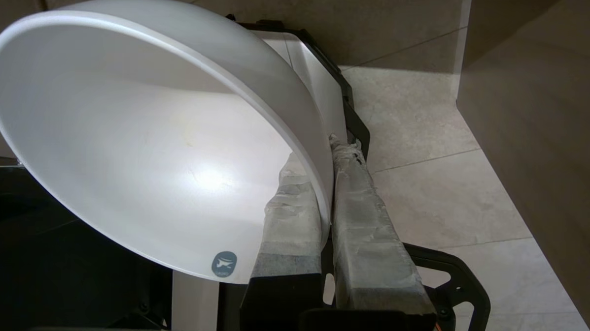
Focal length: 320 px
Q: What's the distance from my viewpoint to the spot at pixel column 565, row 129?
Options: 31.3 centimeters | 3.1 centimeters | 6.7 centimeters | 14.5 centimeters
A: 31.3 centimeters
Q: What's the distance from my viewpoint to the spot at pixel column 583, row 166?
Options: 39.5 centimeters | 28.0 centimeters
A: 28.0 centimeters
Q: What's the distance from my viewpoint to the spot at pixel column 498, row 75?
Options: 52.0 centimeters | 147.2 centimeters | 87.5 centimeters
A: 52.0 centimeters
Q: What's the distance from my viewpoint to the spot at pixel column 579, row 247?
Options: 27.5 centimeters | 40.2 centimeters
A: 27.5 centimeters
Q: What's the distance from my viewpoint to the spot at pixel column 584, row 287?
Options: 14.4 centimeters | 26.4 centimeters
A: 26.4 centimeters
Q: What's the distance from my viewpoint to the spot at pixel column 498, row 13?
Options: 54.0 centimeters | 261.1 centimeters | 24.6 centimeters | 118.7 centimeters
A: 54.0 centimeters
